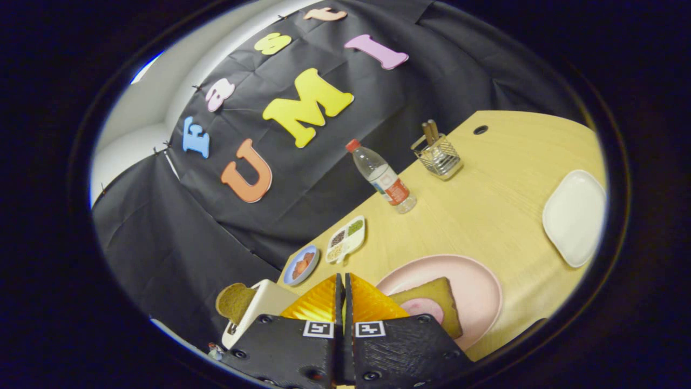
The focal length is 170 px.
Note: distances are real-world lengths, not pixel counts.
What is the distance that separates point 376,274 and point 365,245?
0.133 metres

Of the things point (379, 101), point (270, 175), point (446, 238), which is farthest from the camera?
point (270, 175)

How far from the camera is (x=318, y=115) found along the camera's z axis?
683 millimetres

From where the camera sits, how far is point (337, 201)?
0.823m

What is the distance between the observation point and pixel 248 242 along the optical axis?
0.894 m

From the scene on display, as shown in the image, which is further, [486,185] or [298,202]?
[298,202]

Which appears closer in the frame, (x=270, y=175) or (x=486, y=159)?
(x=486, y=159)

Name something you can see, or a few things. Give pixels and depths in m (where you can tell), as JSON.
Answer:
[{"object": "white tray", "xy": [574, 216]}, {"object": "white toaster", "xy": [259, 310], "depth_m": 0.172}, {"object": "pink plate", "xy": [474, 281], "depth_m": 0.149}, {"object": "wooden table", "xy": [486, 205], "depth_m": 0.250}]

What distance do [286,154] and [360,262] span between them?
2.082 ft

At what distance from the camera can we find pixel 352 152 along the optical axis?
14.95 inches

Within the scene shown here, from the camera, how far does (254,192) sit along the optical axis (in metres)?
0.824

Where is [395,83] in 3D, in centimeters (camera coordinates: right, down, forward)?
(19.9, -57.4, 58.5)

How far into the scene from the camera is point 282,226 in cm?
87.7

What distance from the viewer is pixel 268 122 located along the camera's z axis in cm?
70.0

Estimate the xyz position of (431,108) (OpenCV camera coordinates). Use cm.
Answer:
(36.5, -45.7, 62.4)

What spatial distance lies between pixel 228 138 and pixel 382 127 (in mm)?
810

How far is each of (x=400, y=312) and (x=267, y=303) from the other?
0.225 meters

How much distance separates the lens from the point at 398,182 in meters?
0.390
